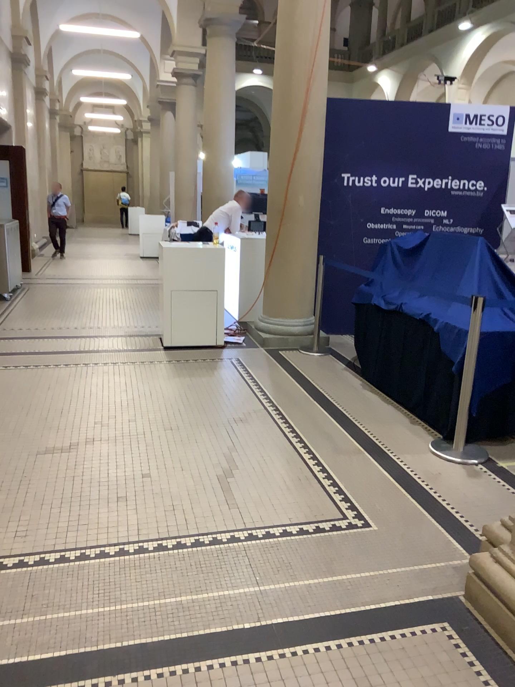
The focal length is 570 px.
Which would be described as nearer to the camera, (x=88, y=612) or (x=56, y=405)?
(x=88, y=612)

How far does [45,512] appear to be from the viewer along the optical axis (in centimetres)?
263

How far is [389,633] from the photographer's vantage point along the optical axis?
77.6 inches

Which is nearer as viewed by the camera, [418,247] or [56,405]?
[56,405]

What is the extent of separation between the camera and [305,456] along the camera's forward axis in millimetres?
3283

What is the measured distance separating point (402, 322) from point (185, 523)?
2363 millimetres

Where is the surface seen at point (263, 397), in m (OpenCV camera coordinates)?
(0.05, 0.45, 4.21)

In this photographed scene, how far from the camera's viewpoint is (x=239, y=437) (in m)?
3.52

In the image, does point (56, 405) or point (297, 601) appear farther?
point (56, 405)

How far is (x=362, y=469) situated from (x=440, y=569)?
0.86 m

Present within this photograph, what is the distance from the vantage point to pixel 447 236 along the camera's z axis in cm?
424

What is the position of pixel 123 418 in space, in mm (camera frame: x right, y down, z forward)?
(-866, 538, 3719)

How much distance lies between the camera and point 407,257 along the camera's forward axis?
4.55m

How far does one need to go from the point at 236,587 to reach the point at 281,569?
0.71 feet

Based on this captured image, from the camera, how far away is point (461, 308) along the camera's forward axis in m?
3.61

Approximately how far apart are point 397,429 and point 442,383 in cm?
42

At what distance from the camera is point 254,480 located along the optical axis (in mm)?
2998

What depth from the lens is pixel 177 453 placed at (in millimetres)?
3266

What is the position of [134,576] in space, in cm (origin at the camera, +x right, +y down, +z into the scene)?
(-47, 93, 221)

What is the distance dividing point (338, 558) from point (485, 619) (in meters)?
0.60

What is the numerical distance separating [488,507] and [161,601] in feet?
5.40

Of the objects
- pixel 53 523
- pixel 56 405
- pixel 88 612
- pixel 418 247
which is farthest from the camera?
pixel 418 247

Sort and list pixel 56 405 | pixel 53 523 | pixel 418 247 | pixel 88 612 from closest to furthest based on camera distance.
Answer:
pixel 88 612, pixel 53 523, pixel 56 405, pixel 418 247
